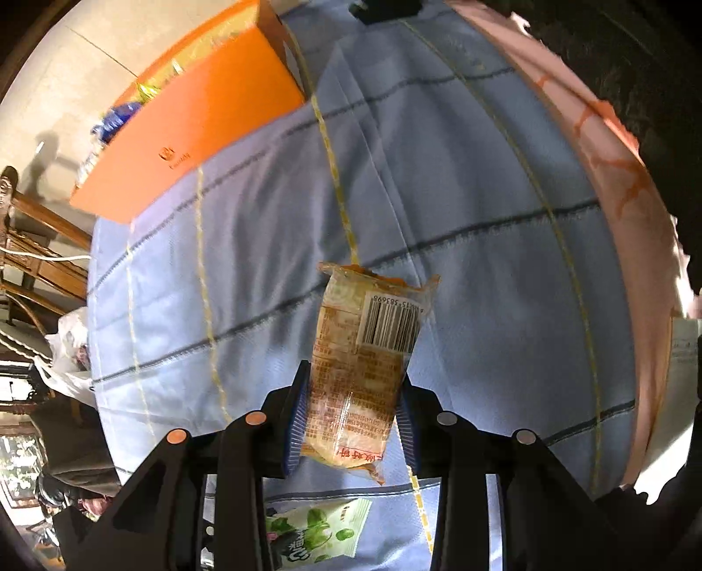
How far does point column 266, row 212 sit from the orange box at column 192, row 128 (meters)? About 0.154 m, straight-line.
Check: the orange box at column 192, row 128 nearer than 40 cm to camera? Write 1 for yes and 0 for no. 1
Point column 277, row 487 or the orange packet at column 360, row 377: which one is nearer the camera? The orange packet at column 360, row 377, I think.
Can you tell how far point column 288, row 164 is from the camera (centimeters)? About 22.6 cm.
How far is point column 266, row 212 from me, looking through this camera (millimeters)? Its depth is about 225 mm.
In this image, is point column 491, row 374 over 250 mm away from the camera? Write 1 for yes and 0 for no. 0
